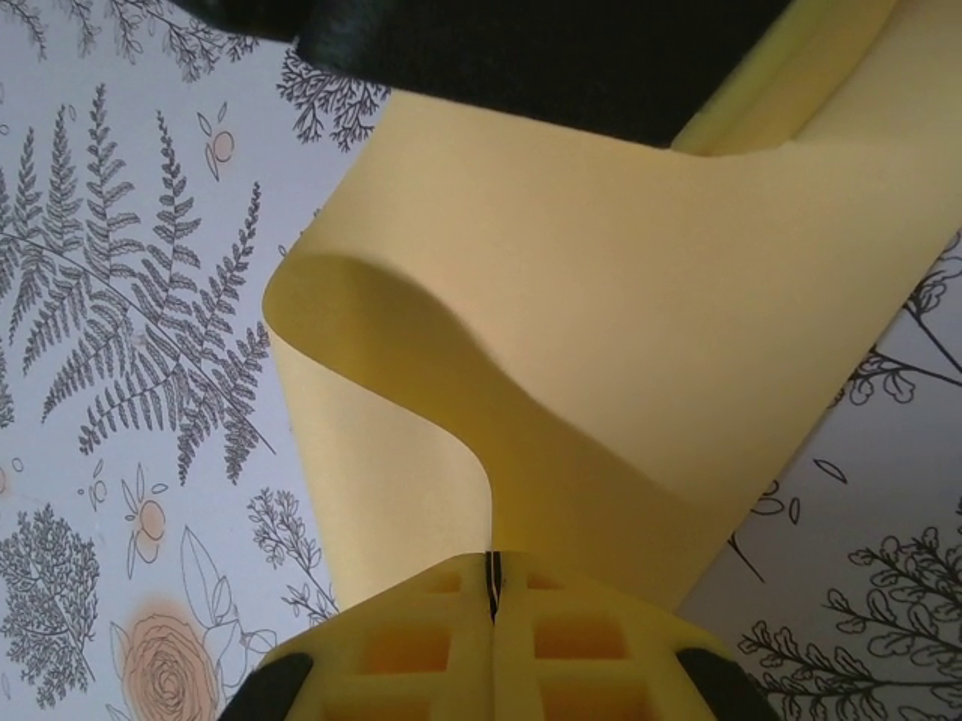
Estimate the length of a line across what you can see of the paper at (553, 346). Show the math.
True span ~ 10.9 cm
Edges: (287, 395), (914, 282)
Span in the image = sqrt((914 - 287)**2 + (395 - 282)**2) = 637 px
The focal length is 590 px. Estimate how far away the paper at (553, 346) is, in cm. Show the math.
Depth = focal length * true span / span in the image = 590 * 10.9 / 637 = 10.1 cm
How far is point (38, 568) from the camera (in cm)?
18.4
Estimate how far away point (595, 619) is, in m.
0.070
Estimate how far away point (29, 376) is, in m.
0.185
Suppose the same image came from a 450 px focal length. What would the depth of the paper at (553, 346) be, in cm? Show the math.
Depth = focal length * true span / span in the image = 450 * 10.9 / 637 = 7.7 cm
